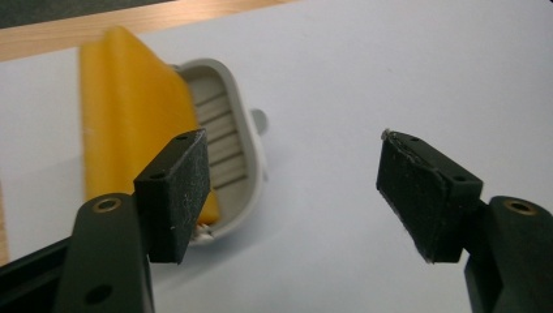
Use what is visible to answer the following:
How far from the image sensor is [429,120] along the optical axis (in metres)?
0.289

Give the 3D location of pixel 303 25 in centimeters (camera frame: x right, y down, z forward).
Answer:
(3.0, -15.0, 32.1)

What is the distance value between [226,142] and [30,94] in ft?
0.570

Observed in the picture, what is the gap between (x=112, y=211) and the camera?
7.0 centimetres

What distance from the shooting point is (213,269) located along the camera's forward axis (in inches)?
7.69

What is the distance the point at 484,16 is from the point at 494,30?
0.028 metres

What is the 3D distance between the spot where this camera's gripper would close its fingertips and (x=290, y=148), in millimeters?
140

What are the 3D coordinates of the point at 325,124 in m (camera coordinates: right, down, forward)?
(0.045, -0.030, 0.265)

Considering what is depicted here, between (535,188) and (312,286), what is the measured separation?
0.244m

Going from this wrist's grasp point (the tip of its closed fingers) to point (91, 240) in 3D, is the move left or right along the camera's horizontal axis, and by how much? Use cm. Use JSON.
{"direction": "left", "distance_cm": 4.5}

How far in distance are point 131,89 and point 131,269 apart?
0.123 meters

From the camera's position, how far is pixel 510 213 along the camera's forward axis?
67 mm

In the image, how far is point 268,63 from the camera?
0.941 ft

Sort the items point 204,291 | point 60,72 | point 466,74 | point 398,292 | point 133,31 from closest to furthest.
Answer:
point 204,291 < point 398,292 < point 60,72 < point 133,31 < point 466,74

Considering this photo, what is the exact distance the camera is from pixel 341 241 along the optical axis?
0.717 ft

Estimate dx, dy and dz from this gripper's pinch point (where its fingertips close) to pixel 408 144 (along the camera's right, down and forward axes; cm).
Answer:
(3.9, 0.0, -1.4)

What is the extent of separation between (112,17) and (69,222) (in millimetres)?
220

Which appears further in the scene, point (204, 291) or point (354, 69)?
point (354, 69)

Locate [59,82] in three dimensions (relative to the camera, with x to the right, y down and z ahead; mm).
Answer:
(-184, -63, 238)

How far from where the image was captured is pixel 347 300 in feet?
0.658

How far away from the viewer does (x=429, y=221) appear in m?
0.079

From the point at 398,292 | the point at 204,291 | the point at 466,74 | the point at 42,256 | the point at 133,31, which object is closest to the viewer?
the point at 42,256

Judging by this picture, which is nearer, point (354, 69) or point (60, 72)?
point (60, 72)

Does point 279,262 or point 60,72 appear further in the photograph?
point 60,72

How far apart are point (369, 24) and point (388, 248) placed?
267mm

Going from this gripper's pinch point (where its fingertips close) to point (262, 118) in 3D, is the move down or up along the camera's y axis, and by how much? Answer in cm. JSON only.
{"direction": "up", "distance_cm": 2.3}

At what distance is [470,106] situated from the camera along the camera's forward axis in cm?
30.8
